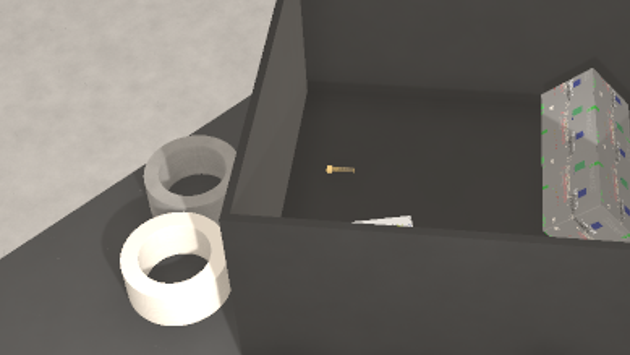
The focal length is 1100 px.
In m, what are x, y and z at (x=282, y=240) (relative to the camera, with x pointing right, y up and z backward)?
(-0.028, -0.055, -0.973)

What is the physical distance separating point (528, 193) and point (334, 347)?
313 millimetres

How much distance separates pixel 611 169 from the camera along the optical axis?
115.7 cm

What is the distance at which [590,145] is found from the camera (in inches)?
45.88

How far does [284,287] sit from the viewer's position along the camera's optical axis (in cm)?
102.5

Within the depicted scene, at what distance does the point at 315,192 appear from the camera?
1269 mm

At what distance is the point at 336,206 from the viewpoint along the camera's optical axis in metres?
1.253

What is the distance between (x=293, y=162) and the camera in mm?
1301

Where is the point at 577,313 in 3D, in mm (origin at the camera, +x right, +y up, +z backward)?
(235, -122, -993)

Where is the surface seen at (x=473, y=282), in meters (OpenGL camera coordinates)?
(0.140, -0.093, -0.981)

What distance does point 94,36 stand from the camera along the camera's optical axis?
108.49 inches

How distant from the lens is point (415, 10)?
1261 mm

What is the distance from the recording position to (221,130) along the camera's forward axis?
1.347 metres
